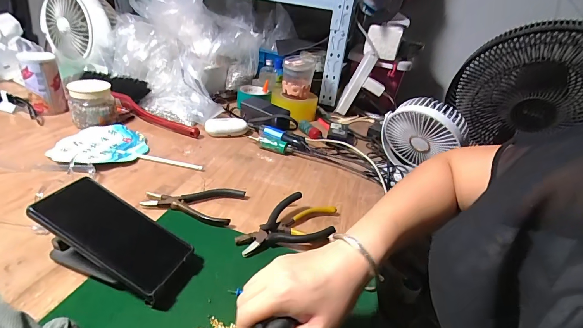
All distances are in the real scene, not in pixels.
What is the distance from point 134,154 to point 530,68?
0.89 metres

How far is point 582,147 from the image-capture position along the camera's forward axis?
237 millimetres

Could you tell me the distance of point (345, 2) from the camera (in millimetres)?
766

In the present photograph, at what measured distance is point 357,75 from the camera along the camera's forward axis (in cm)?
82.3

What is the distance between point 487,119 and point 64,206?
87.7cm

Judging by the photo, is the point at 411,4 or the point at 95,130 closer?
the point at 95,130

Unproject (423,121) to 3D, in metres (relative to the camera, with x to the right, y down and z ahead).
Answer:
(0.229, -0.074, 0.531)

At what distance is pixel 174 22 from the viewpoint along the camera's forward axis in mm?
853

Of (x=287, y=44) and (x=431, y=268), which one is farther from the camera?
(x=287, y=44)

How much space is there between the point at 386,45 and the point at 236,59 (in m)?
0.42

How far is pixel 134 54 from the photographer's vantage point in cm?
76.0

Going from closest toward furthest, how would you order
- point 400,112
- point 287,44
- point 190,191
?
point 190,191 < point 400,112 < point 287,44

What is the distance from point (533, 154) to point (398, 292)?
273mm

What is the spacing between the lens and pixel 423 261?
0.46 meters

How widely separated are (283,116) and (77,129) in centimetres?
42.7

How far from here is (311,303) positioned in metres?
0.23

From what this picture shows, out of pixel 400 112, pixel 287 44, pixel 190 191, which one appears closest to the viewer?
pixel 190 191

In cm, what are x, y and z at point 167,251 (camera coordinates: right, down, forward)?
(-14.1, 9.9, 34.9)

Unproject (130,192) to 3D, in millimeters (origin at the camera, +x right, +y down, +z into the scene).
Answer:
(-251, 44, 477)

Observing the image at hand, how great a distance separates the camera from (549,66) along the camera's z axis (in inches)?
27.92

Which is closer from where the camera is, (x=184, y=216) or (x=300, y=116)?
(x=184, y=216)

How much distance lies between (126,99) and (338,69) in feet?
1.79

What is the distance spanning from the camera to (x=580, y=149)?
23.8cm
